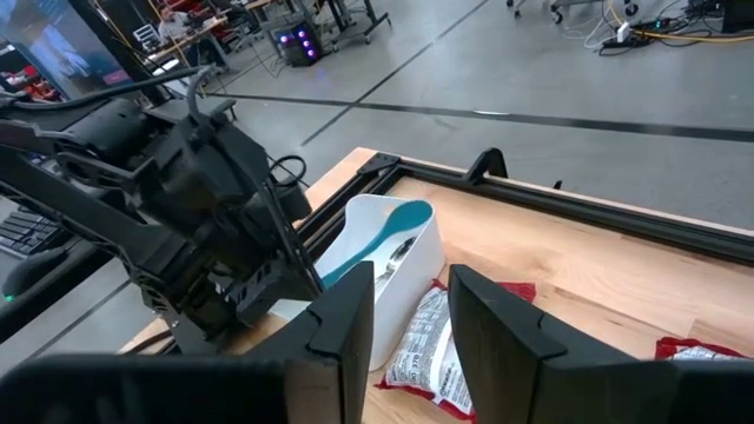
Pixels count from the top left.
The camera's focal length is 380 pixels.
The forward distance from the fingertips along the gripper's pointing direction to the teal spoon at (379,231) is 0.40 metres.
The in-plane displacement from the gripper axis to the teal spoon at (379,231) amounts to 0.01 metres to the left and 0.15 metres down.
